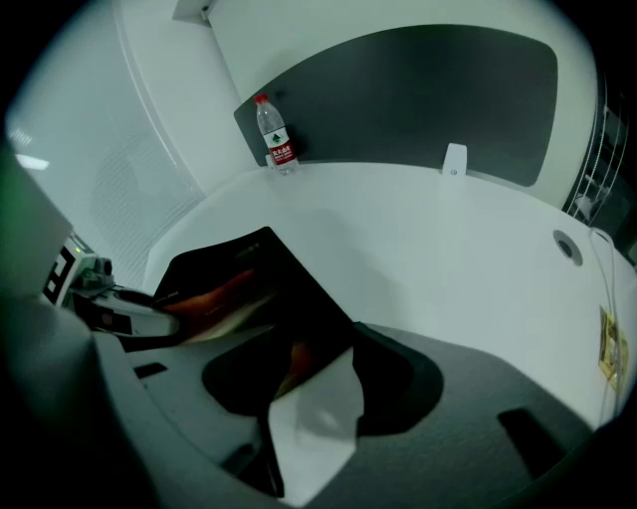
**Tell me how far into the scene the spot at pixel (348, 221) sits, measured from the camera. (in mm) A rough figure will do.**
194

**Tell me how far into the scene the spot at pixel (291, 218) sits, measured from the camera. (in mm) A rough figure will do.**
237

**Tell me how far into the scene the spot at pixel (389, 289) sits, measured from the camera. (in mm) A rough figure will do.**
120

